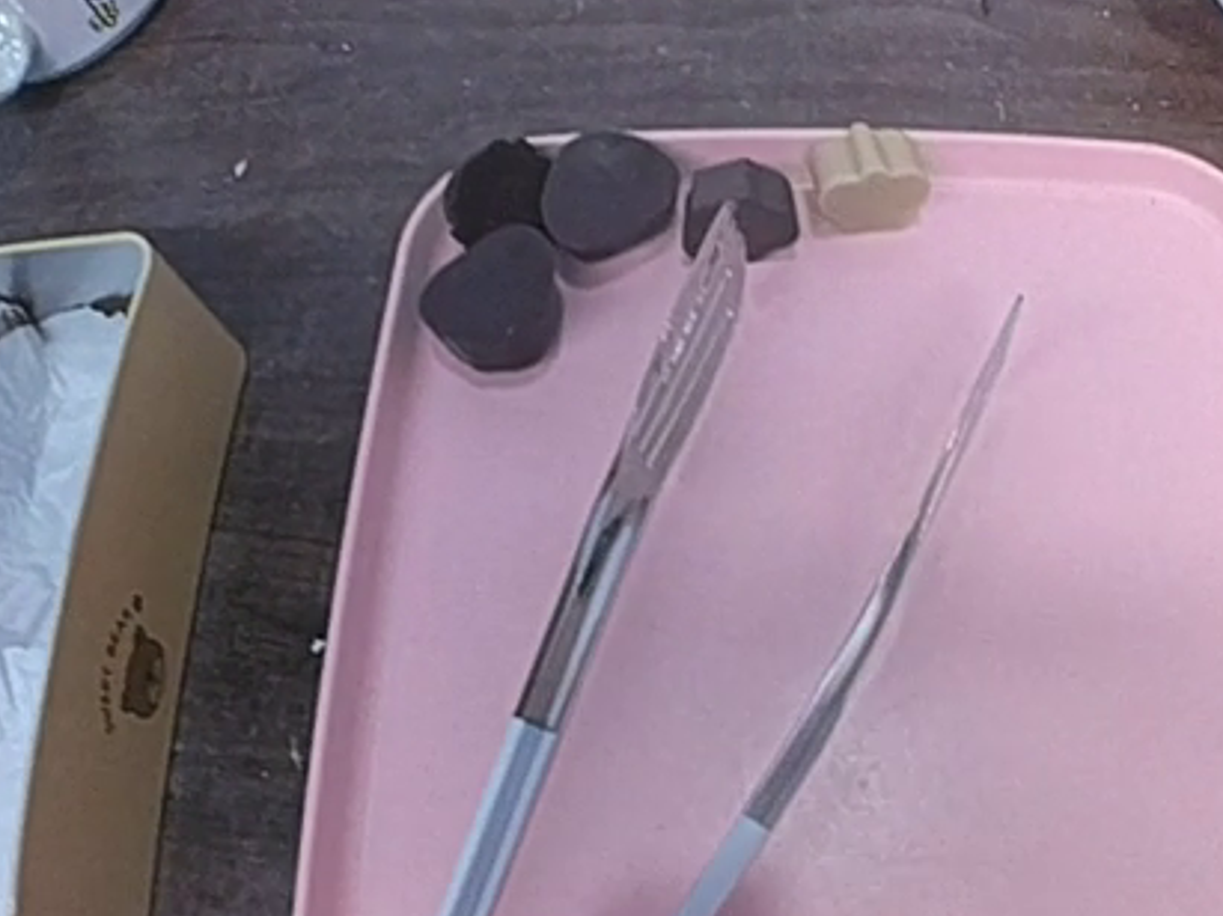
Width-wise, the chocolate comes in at 31 millimeters.
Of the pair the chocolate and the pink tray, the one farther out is the chocolate.
